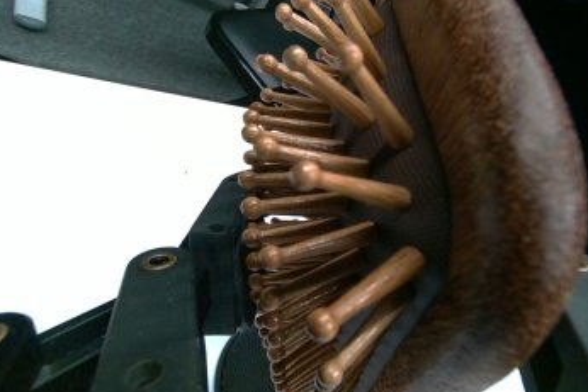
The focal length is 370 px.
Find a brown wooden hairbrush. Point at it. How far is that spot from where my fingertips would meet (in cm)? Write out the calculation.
Where the fingertips would meet: pixel (354, 206), depth ≈ 11.2 cm
Brown wooden hairbrush: pixel (412, 279), depth ≈ 6.4 cm
Forward = object depth − fingertip depth = 6.4 − 11.2 = -4.8 cm
Right of the fingertips ≈ 0.6 cm
Down from the fingertips ≈ 1.2 cm
Total distance = √(forward² + right² + down²) = √((-4.8)² + 0.6² + 1.2²) = 5.0 cm
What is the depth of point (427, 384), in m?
0.064
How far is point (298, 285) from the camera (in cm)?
7.7
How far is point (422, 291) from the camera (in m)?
0.063
